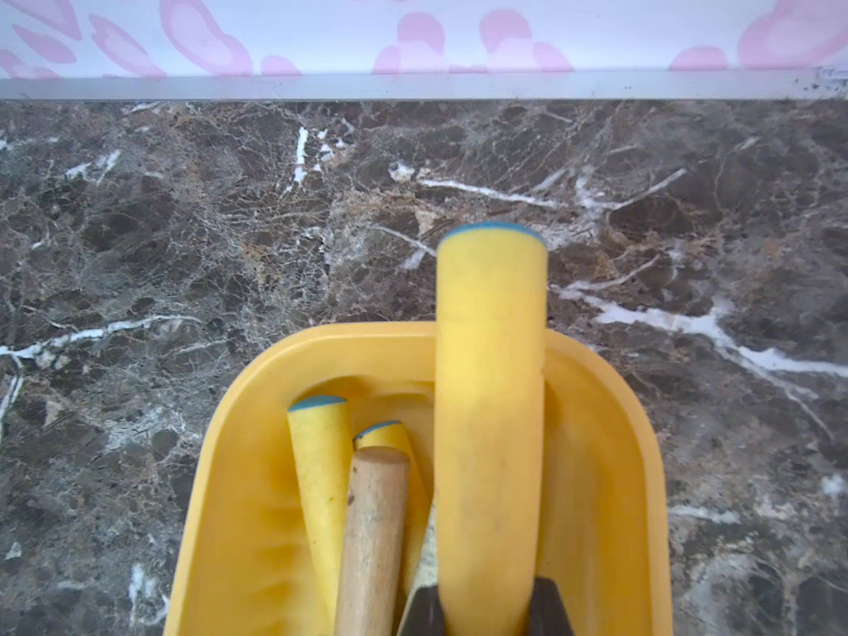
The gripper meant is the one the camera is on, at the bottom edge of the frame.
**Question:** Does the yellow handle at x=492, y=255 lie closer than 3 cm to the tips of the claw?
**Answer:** No

